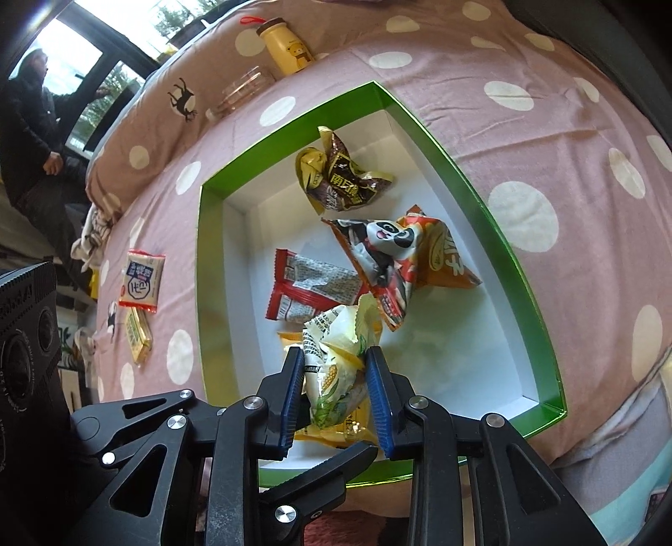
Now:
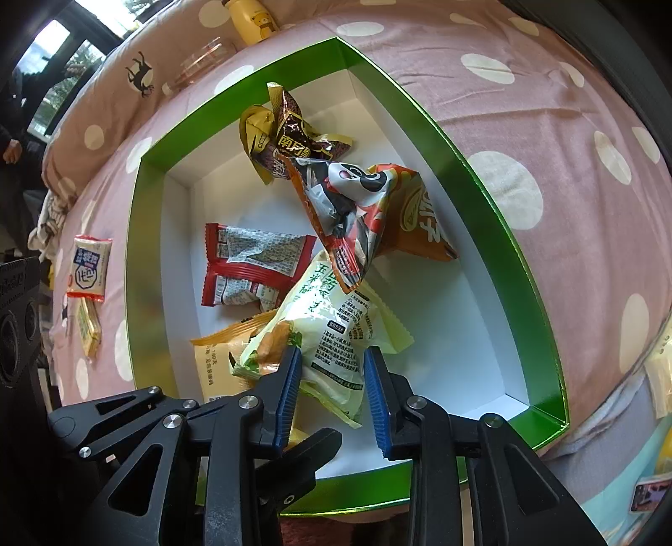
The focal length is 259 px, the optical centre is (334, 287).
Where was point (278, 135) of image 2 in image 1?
[330, 174]
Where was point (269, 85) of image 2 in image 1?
[320, 129]
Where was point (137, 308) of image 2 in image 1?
[206, 318]
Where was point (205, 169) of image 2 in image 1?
[260, 197]
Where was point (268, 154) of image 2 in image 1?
[322, 190]
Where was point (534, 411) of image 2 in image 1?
[543, 406]
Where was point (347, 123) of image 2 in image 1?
[387, 159]
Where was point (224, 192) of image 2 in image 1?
[279, 219]
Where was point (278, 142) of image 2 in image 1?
[330, 180]
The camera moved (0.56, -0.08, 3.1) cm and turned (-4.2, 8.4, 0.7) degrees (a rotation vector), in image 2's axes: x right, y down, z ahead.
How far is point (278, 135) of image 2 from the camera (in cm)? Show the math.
Same point in image 1: (330, 174)
Lens distortion: too large to triangulate
Depth by eye: about 14.6 cm
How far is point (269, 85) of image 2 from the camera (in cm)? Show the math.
Same point in image 1: (320, 129)
Lens distortion: too large to triangulate
Depth by eye: about 12.5 cm
